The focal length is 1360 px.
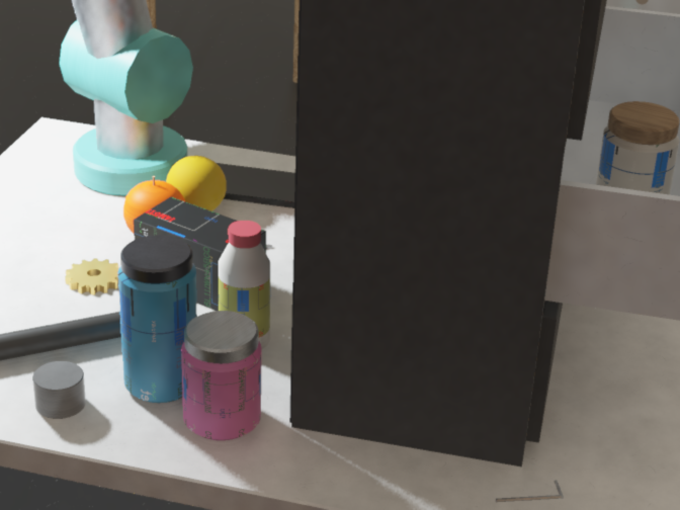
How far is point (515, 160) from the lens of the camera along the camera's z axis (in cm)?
103.0

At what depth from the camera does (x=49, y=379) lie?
1.200 metres

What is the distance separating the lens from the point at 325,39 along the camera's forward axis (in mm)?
1017

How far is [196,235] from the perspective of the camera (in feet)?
4.426

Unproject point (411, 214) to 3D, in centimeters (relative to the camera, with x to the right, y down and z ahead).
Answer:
(5.6, -3.2, 107.3)

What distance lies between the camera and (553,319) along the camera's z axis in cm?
111.3

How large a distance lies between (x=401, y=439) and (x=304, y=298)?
0.158m

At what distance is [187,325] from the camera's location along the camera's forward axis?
116.6cm

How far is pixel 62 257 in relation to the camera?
1.442m

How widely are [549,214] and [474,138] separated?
0.084 meters

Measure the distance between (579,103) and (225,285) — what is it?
0.409m

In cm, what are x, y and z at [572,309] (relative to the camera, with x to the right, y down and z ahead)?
(23.7, 5.5, 139.1)

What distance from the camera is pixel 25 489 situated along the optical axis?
2162 mm

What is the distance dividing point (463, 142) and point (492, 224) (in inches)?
2.85

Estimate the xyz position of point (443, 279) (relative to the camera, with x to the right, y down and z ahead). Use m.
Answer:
(0.083, 0.020, 1.096)

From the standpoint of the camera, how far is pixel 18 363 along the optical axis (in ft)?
4.181

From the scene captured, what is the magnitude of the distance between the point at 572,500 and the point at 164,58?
27.00 inches

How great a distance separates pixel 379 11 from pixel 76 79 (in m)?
0.635
